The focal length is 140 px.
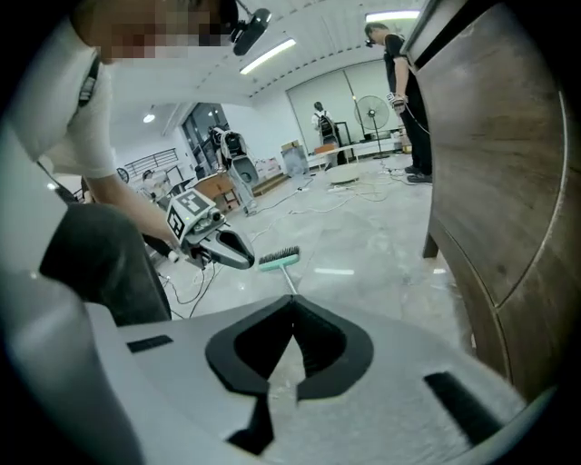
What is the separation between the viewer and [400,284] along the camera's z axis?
409mm

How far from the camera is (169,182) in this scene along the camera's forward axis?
2.76 meters

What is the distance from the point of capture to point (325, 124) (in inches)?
105.88

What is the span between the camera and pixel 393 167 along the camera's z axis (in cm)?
175.7

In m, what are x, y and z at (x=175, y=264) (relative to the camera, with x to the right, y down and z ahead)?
(-1.321, 0.417, 1.249)

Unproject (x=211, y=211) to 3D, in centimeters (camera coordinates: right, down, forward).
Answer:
(-16.1, -3.4, 25.2)

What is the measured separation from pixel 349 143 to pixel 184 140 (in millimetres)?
8468

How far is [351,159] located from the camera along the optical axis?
11.329ft

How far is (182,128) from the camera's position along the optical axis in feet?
17.99

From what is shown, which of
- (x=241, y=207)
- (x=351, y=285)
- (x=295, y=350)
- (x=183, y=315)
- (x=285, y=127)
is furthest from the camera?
(x=285, y=127)

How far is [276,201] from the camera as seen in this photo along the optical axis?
203.1cm

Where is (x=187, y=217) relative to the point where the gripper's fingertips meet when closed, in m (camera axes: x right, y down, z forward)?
(-0.174, -0.071, 0.096)

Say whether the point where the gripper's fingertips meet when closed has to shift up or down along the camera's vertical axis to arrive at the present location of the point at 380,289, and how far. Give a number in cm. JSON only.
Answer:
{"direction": "down", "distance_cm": 17.4}

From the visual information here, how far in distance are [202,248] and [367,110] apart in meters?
3.93

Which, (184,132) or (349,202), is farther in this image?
(184,132)

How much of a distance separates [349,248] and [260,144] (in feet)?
16.19

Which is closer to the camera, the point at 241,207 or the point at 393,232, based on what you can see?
the point at 393,232

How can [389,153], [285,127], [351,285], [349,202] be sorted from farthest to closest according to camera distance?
[285,127] → [389,153] → [349,202] → [351,285]

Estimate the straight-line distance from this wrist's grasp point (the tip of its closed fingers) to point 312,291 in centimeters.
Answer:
48.7

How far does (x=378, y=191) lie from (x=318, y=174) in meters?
1.92

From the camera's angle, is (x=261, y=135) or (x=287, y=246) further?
(x=261, y=135)

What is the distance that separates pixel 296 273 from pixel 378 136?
3.72 meters

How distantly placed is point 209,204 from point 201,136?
8.30m

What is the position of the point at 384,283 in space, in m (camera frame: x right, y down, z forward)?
(0.352, 0.213, 0.442)

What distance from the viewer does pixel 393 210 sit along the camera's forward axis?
82.5cm

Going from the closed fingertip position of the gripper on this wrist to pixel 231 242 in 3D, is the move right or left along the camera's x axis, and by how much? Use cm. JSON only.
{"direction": "left", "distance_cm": 12.5}

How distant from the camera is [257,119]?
382.1 centimetres
